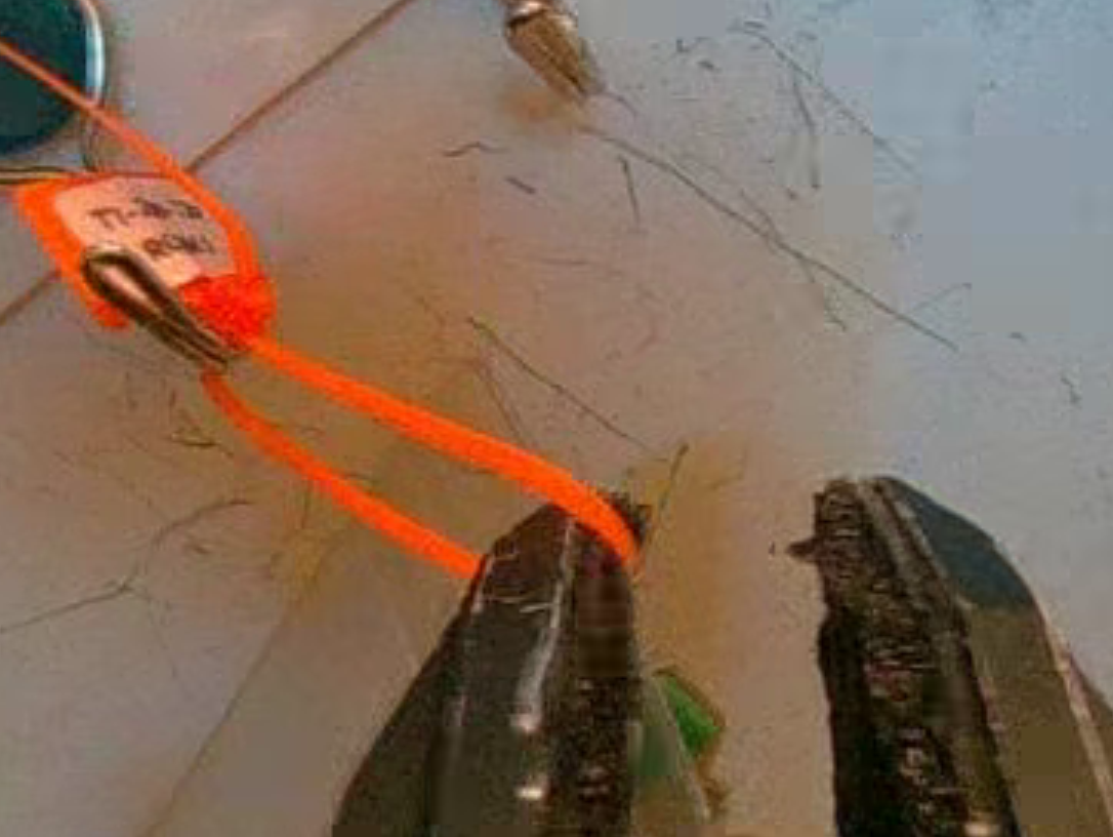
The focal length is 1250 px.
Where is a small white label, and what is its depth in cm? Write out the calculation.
Position in the image: (142, 213)
Edges: (73, 188), (232, 262)
Apparent size = √((232 − 73)² + (262 − 188)²) = 175 px
Actual size ≈ 1.4 cm
Depth = focal length × actual size ÷ apparent size = 1250 × 1.4 ÷ 175 = 10.0 cm
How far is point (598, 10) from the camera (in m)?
0.115
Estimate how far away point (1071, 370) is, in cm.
13.9
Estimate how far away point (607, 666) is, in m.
0.086
